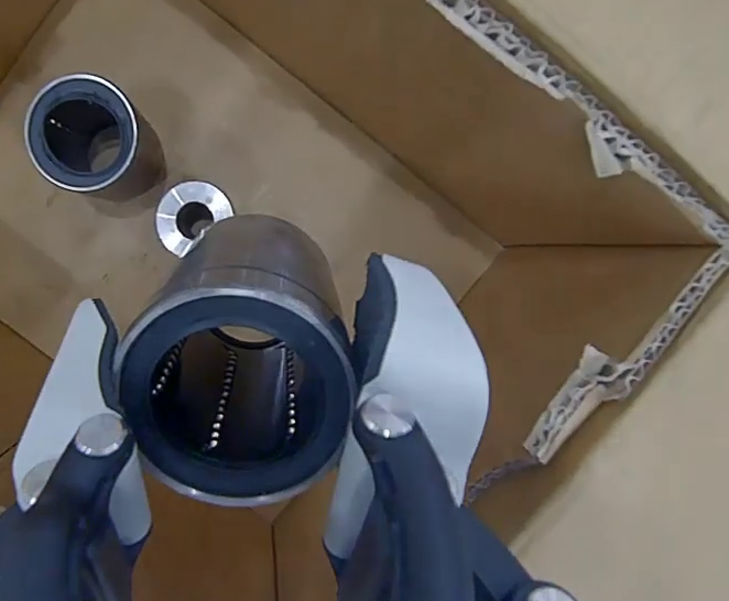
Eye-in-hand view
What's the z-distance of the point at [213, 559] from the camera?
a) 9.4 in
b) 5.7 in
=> a)
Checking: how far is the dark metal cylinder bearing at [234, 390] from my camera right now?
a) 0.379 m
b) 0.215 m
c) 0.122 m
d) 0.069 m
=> c)
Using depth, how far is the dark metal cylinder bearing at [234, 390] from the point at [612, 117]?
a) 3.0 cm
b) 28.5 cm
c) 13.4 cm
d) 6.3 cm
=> c)
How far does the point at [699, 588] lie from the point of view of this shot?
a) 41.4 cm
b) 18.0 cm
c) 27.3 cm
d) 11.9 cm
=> b)
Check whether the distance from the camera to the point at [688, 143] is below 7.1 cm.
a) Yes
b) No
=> b)
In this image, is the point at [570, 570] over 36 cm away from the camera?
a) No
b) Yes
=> a)
